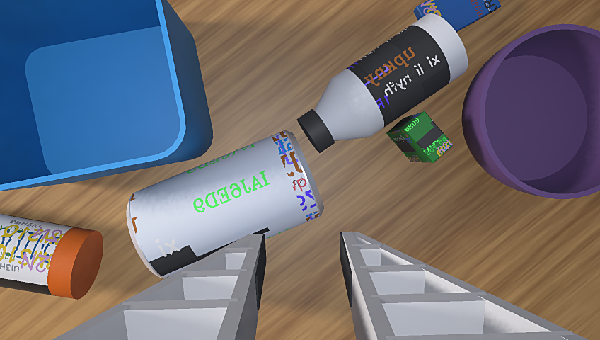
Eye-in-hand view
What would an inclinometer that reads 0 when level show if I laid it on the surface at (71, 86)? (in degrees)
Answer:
0
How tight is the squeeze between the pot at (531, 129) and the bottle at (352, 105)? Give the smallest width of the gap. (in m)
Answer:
0.010
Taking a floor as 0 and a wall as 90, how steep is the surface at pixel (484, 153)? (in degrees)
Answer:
89
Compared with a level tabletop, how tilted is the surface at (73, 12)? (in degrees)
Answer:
90
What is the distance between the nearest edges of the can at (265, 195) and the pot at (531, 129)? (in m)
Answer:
0.118
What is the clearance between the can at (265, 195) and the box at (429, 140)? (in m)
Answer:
0.070
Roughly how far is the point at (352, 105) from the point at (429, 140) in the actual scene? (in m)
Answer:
0.058
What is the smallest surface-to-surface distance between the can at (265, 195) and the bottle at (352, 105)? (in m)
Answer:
0.009
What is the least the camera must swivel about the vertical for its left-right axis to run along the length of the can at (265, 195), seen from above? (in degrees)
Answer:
23
